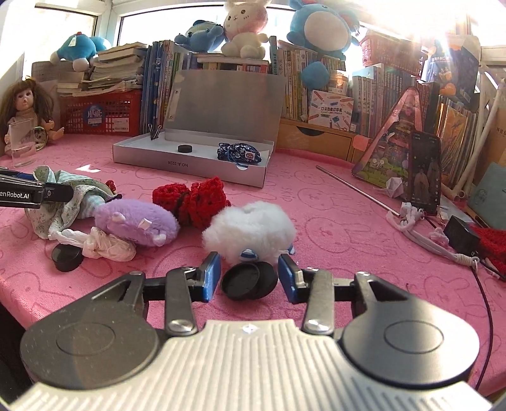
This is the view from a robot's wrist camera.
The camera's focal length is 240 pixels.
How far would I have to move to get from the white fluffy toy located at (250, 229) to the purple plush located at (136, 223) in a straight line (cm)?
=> approx. 9.3 centimetres
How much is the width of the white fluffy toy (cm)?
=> approx. 8.3 centimetres
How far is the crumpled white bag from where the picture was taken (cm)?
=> approx. 17.0 centimetres
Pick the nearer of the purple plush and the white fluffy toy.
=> the purple plush
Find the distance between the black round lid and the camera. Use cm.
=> approx. 17.2 centimetres
